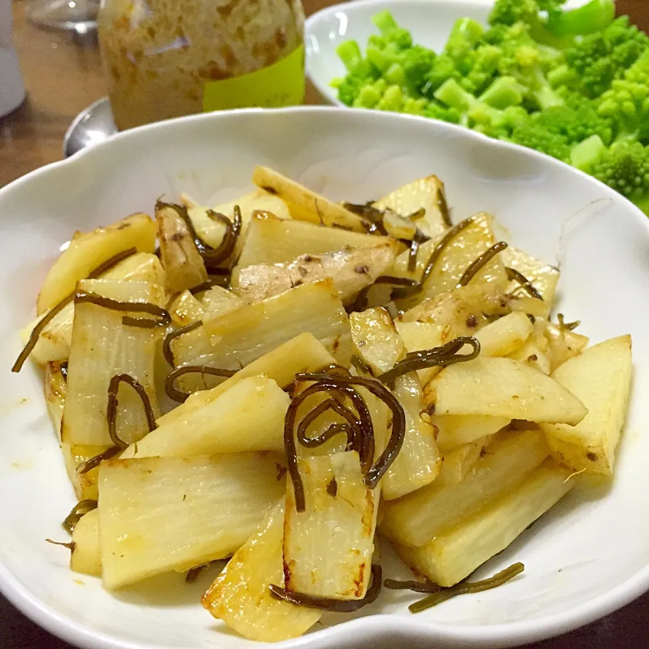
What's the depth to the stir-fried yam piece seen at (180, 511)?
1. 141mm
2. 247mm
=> 2
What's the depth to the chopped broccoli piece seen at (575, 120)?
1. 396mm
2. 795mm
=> 1
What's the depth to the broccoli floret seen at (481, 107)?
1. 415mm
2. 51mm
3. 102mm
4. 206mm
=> 1
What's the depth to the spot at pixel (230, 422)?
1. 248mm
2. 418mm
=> 1
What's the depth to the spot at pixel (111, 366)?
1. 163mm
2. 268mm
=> 2
